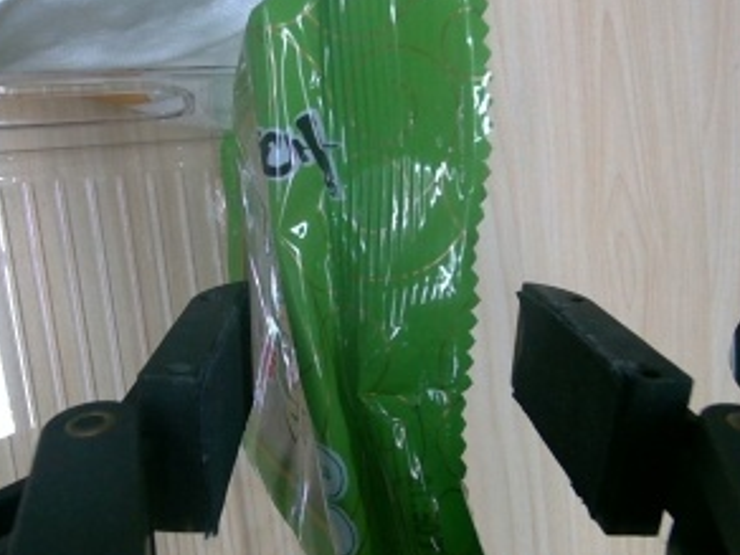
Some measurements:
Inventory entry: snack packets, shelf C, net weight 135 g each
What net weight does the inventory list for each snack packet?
The inventory lists a net weight of 135 g for each packet.

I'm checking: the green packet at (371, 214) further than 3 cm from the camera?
Yes.

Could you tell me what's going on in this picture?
A shiny green plastic packet with a zigzag edge lies between two black gripper jaws, with a clear ridged plastic item to the left and a pale wood-grain surface beneath.

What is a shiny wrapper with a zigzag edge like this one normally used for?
Packaging a product, such as food

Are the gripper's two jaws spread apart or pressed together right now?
The two jaws are spread apart.

